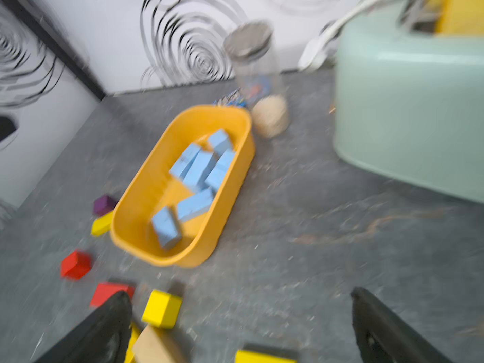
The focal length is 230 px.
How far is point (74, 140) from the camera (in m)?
0.650
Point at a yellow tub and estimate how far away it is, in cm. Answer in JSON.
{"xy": [156, 190], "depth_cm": 39.9}
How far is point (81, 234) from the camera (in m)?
0.437
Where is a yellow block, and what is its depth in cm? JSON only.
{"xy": [246, 357], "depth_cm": 23.1}
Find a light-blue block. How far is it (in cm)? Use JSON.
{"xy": [203, 165], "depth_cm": 37.3}
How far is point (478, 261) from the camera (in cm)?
22.2
